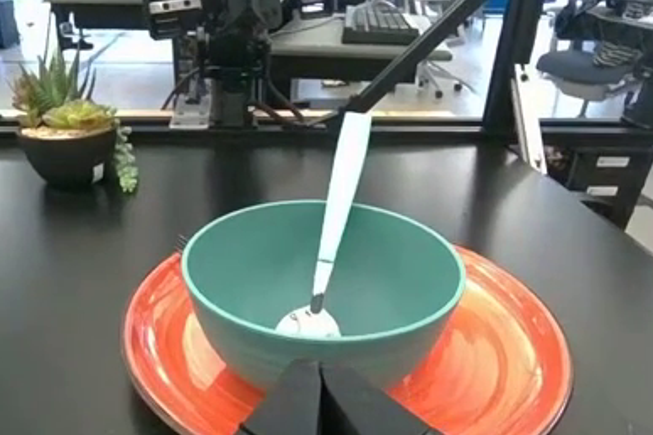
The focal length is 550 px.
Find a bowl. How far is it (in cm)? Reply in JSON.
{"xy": [395, 289], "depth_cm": 34.1}
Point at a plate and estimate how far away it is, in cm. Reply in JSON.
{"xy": [486, 390], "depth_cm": 30.8}
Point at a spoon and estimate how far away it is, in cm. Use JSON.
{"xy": [318, 321], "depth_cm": 32.9}
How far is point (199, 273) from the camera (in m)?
0.310
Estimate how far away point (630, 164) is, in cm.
76.8
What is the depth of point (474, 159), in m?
0.679
